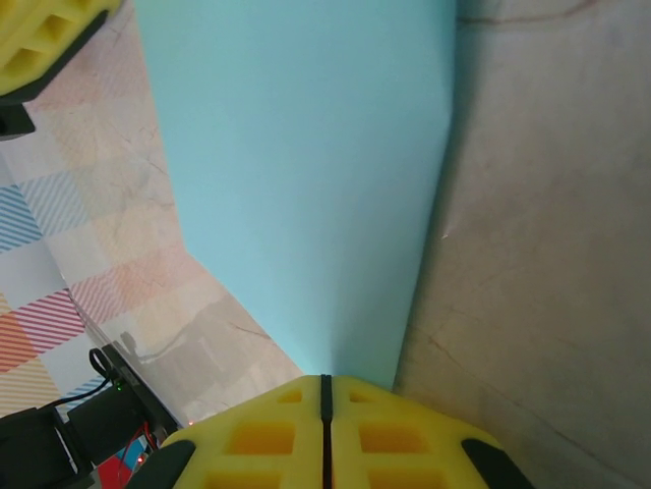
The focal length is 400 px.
From where this photo was taken, how far away is the surface at (222, 392)?
0.196 m.
what's the gap in depth from the surface at (476, 290) to the surface at (36, 445)
0.292 m.
Along the viewing direction, how far away is the surface at (522, 82)?
0.045 m.
What's the z-distance of the surface at (373, 46) from the camera?
0.055 m.
What is the distance between the camera and the surface at (497, 433)?
0.070 m.
camera to the surface at (320, 443) distance pls
0.062 m.
Roughly how far is the surface at (522, 82) from the surface at (373, 46) in the actual scene?
0.021 m.
